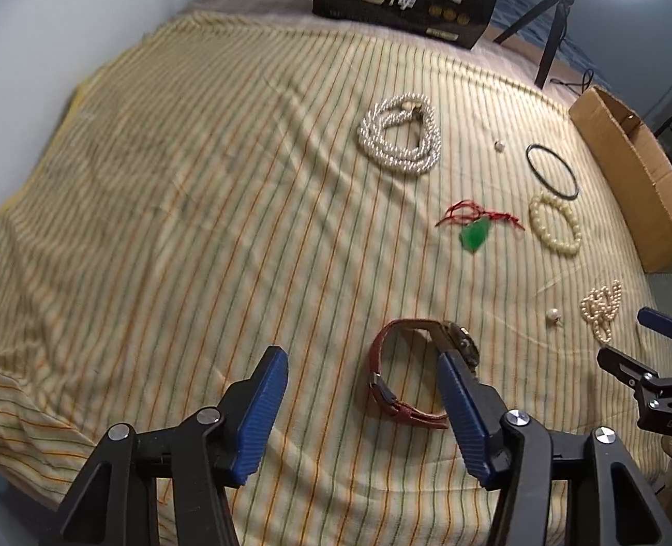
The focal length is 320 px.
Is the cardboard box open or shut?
Open
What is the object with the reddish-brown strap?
A wristwatch
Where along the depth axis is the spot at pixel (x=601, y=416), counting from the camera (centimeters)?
16 centimetres or so.
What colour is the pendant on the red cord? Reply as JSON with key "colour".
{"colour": "green"}
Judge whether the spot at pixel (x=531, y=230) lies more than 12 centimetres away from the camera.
yes
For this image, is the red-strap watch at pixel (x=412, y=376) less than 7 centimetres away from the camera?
no
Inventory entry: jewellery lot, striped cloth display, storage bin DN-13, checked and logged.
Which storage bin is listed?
The listed storage bin is DN-13.
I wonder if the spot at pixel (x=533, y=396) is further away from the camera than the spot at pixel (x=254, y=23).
no
